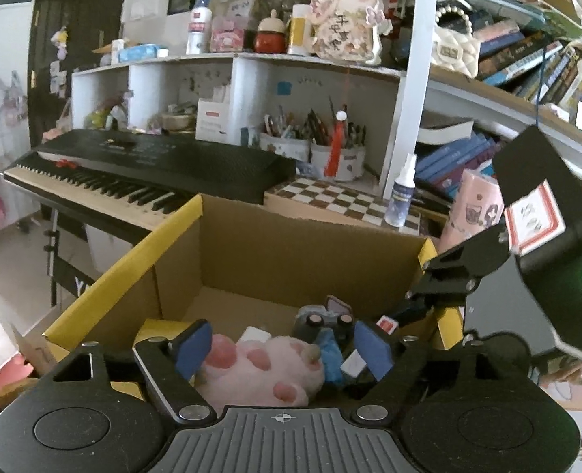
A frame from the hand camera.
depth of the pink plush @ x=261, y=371 About 17.7 cm.
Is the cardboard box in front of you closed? No, it's open
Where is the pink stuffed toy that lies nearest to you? Inside the open cardboard box
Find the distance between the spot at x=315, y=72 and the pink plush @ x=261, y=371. About 83.9 cm.
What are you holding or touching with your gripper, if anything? I can't tell for certain, because the gripper's fingertips are partly hidden inside the box.
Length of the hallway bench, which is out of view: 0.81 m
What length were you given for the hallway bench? The hallway bench's length was given as 0.81 m.
